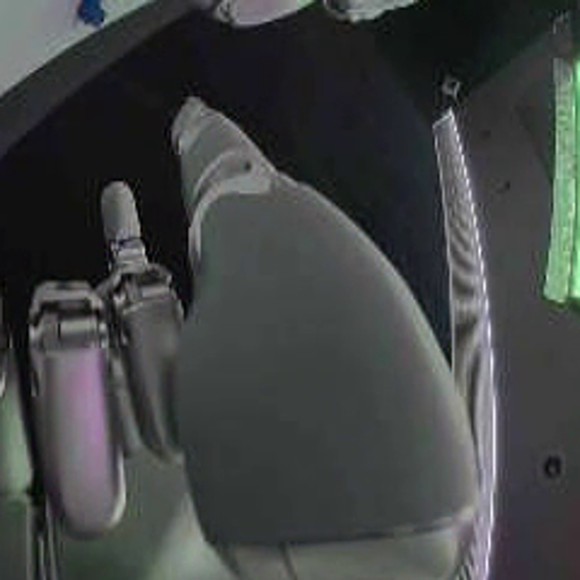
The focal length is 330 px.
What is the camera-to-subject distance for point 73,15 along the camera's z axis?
0.201 m

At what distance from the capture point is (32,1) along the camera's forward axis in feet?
0.469

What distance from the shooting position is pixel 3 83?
166mm

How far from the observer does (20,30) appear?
0.149 metres

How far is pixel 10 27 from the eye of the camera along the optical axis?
13.9cm
